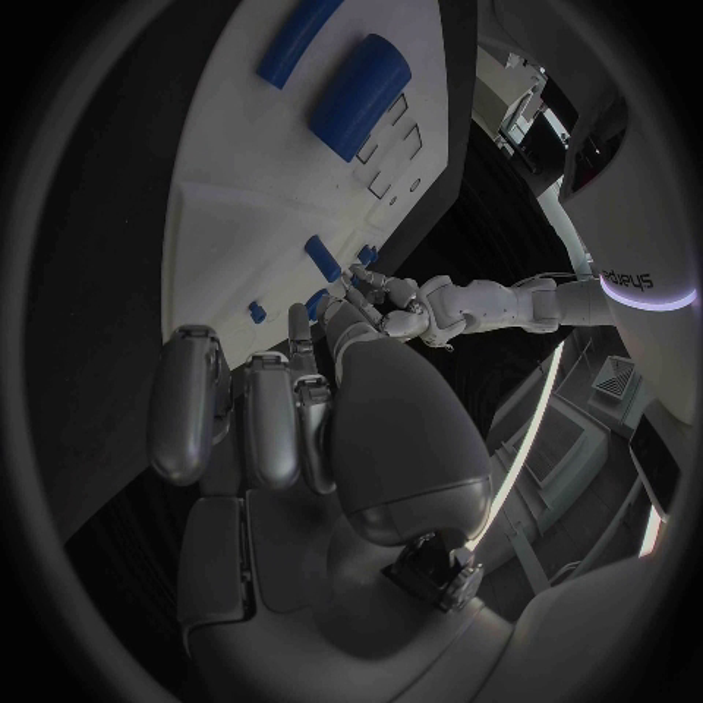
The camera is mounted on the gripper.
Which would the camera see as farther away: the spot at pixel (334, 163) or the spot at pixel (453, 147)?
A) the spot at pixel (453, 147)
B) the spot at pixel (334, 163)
A)
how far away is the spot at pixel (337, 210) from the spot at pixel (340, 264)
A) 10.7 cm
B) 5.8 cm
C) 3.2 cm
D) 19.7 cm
A)
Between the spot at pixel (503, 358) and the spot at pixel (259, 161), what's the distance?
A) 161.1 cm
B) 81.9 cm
A)
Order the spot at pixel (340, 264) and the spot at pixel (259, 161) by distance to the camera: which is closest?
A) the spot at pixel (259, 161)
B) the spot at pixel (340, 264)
A)
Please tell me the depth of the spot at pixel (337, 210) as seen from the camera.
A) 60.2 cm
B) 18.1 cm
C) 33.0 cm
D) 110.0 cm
B)
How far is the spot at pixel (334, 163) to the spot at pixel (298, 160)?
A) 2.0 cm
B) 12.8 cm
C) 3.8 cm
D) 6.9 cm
C)
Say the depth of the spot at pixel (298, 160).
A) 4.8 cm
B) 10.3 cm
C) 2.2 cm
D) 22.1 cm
B)
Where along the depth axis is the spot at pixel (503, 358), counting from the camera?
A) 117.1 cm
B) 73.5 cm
A)
